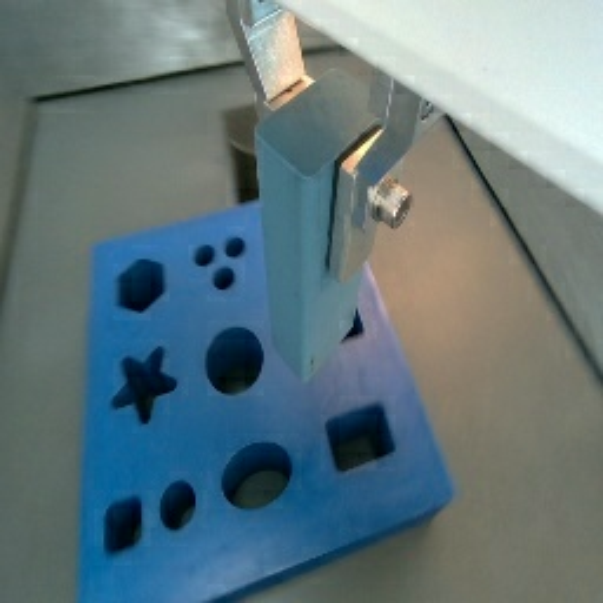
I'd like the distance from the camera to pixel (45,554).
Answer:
I'd say 0.260 metres.
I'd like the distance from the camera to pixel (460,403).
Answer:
I'd say 0.310 metres.
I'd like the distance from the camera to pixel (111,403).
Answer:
I'd say 0.258 metres.
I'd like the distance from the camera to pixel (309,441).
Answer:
I'd say 0.246 metres.
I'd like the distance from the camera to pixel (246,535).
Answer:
I'd say 0.221 metres.
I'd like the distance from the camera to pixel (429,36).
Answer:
I'd say 0.073 metres.
